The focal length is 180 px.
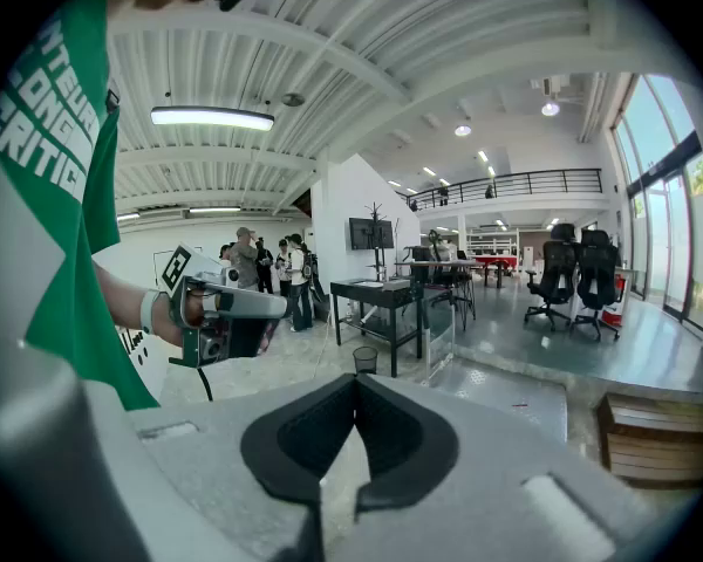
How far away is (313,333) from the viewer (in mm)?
2704

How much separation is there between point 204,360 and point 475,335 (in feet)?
6.90

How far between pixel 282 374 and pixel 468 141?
8.75 m

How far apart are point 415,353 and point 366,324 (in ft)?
2.24

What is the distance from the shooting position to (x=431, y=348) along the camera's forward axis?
1118 mm

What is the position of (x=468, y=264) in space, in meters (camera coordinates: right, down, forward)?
(1.168, -0.177, 1.579)

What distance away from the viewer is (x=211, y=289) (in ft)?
0.60

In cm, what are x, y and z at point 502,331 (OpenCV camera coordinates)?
(165.3, 55.2, 154.2)

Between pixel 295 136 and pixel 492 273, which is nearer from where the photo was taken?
pixel 295 136

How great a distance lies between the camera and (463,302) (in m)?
2.64

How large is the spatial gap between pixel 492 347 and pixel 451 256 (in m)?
2.87

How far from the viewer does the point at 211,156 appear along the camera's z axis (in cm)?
183.6

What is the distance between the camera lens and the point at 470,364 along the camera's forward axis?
4.243 ft

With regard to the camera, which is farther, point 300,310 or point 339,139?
point 300,310

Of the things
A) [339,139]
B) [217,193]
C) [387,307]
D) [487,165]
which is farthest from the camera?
[487,165]

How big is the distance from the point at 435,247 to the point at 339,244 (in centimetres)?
148.8

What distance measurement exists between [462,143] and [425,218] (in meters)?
3.41

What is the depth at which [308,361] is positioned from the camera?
193.0 cm

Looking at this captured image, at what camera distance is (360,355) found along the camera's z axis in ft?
5.33

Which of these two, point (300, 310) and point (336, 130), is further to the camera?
point (300, 310)

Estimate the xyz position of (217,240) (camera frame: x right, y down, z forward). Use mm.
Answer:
(-3624, -1110, 4110)

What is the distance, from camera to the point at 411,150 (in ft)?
20.97

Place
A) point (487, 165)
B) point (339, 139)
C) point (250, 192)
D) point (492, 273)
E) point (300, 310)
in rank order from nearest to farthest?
point (339, 139), point (300, 310), point (250, 192), point (492, 273), point (487, 165)
